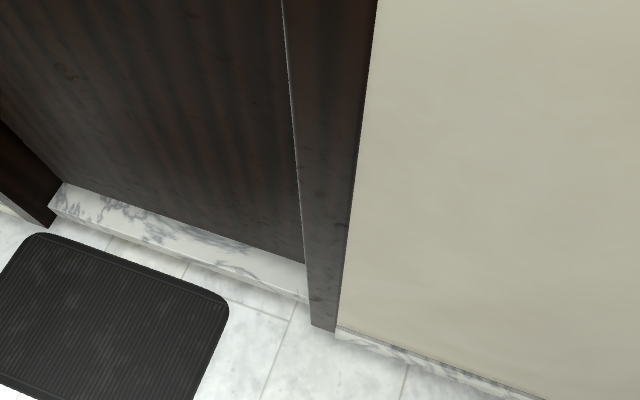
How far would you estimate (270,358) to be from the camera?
1.130 m

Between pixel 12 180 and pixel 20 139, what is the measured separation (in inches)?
3.89

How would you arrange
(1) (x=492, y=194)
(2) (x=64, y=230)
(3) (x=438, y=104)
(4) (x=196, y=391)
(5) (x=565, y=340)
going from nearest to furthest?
(3) (x=438, y=104) → (1) (x=492, y=194) → (5) (x=565, y=340) → (4) (x=196, y=391) → (2) (x=64, y=230)

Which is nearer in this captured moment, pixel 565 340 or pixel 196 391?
pixel 565 340

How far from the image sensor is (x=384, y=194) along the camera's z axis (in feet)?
1.592

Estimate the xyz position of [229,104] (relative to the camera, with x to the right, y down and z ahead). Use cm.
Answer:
(-12.6, -13.3, 66.3)

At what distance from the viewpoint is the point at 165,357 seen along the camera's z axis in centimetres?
112.9

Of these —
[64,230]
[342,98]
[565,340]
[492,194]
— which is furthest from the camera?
[64,230]

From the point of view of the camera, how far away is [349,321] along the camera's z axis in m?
1.002

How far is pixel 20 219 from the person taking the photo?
4.253ft

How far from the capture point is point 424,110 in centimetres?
35.5

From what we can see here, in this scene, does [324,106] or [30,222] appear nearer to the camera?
[324,106]

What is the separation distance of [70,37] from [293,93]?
43.9 centimetres

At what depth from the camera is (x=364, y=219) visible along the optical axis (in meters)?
0.552

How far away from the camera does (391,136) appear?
1.302ft

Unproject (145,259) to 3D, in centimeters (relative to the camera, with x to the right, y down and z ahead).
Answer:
(-45.4, 15.5, 124.3)

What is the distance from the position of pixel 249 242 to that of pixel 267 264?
7.0 cm

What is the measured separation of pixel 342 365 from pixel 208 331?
332mm

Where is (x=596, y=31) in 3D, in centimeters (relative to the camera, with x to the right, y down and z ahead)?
(14.7, -9.0, 25.4)

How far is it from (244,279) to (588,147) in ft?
3.165

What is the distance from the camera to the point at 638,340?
578 millimetres

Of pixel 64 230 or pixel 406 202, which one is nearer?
pixel 406 202

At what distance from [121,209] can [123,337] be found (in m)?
0.323
